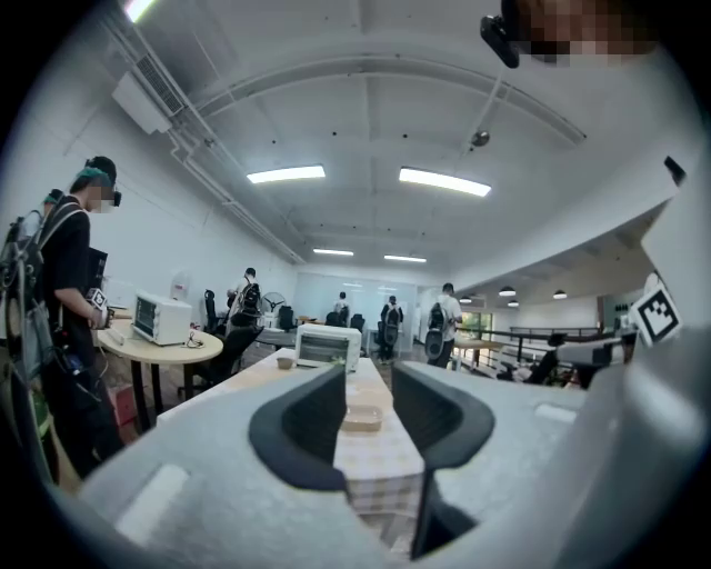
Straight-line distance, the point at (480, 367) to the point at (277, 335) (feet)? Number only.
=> 14
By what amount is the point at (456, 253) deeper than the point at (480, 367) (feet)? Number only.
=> 7
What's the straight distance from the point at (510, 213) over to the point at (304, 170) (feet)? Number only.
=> 14
